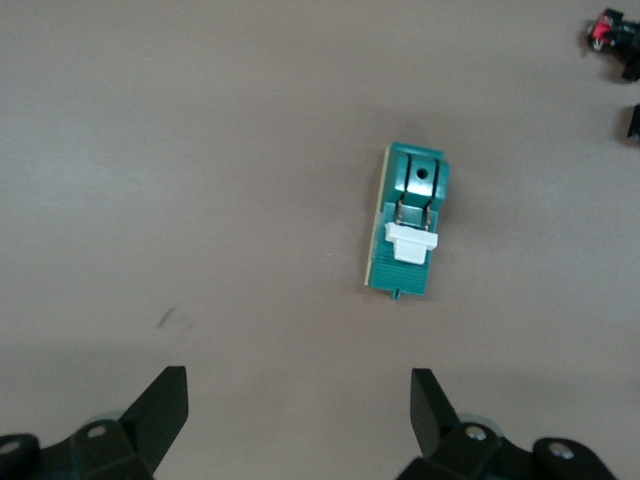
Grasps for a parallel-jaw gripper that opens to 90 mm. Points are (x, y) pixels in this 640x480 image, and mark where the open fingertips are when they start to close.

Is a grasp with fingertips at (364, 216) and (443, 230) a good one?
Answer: Yes

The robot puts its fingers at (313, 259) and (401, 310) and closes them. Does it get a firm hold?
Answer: No

